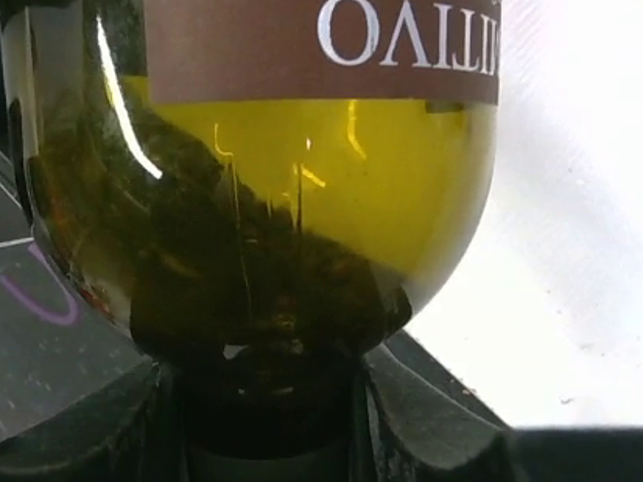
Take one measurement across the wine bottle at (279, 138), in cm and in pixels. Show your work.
Real size ~ 7.8 cm
Endpoints: (22, 138), (494, 138)
Apparent size = 494 - 22 = 472 px
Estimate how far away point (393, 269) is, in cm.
9.6
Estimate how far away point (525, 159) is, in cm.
34.9
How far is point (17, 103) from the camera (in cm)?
9.7
